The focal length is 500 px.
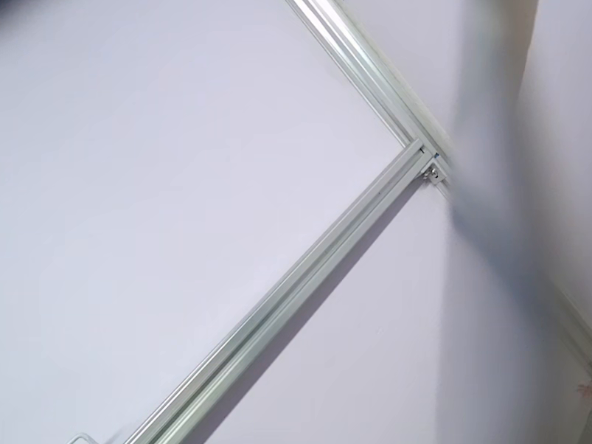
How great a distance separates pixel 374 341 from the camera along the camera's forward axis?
556mm

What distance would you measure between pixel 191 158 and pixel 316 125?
0.146 metres

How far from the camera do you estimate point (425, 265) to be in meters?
0.603

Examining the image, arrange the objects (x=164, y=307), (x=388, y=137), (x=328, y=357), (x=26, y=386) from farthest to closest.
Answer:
1. (x=388, y=137)
2. (x=328, y=357)
3. (x=164, y=307)
4. (x=26, y=386)

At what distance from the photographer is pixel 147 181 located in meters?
0.527

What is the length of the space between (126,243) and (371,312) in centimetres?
25.3

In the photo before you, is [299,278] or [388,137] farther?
[388,137]

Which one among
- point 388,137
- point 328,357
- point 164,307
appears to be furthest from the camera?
point 388,137

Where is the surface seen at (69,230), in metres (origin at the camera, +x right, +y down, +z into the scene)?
(-0.186, 0.008, 0.497)

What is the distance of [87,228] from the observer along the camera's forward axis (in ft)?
1.643

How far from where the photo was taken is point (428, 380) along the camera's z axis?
56.1 centimetres

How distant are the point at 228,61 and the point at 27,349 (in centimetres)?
32.3

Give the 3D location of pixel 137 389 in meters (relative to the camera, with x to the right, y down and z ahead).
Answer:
(-0.128, 0.136, 0.472)

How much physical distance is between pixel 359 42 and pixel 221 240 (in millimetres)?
289

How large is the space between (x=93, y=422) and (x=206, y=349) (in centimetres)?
9.8

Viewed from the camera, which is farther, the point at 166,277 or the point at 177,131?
the point at 177,131

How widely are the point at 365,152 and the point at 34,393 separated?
386mm

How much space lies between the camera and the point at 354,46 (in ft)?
2.051

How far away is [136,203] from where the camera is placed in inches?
20.42

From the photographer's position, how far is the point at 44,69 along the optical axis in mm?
532

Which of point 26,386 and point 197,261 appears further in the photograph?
point 197,261

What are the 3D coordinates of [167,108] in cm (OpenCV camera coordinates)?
(-11.9, -10.5, 55.5)

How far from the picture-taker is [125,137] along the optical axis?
0.535m
